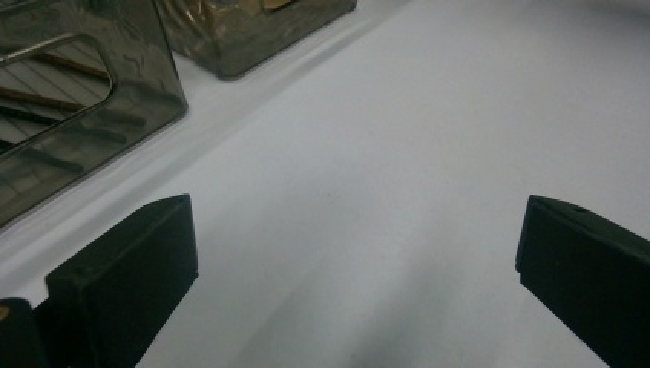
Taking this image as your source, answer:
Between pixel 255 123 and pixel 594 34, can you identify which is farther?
pixel 594 34

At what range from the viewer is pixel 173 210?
0.254 feet

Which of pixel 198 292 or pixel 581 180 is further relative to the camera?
pixel 581 180

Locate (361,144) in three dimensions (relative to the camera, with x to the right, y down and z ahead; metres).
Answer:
(0.020, -0.022, 0.187)

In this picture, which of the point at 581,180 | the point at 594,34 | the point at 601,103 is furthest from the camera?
the point at 594,34

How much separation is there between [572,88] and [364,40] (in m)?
0.152

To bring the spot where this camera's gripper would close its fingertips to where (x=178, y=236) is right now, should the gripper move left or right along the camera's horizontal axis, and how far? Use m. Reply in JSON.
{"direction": "left", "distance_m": 0.044}

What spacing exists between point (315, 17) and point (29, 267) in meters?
0.225

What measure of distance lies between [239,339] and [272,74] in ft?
0.542

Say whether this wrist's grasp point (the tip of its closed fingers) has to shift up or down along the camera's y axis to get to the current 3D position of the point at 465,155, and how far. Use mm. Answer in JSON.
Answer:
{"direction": "up", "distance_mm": 23}

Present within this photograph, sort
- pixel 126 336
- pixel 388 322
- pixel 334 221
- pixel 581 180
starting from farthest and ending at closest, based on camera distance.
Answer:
pixel 581 180
pixel 334 221
pixel 388 322
pixel 126 336

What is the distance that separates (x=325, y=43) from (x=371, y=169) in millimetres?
124

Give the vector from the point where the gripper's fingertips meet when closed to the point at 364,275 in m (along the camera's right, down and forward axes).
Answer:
(0.007, 0.031, 0.027)

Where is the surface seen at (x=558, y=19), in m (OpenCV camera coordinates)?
(0.208, -0.147, 0.294)

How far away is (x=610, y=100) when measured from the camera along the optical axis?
0.224 metres

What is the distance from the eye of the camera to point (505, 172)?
180 millimetres

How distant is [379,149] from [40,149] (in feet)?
0.515

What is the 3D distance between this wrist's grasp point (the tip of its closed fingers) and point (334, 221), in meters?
0.044

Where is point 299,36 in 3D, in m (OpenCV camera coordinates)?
(-0.019, -0.109, 0.244)

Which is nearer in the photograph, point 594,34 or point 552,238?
point 552,238

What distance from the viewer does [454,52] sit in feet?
0.826

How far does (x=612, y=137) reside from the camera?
20.1 centimetres

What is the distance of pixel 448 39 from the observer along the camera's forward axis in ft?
0.867

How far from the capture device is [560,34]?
0.277m

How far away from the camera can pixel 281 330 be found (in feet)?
0.412

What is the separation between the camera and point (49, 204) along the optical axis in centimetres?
15.3

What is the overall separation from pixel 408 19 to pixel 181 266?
0.278 m
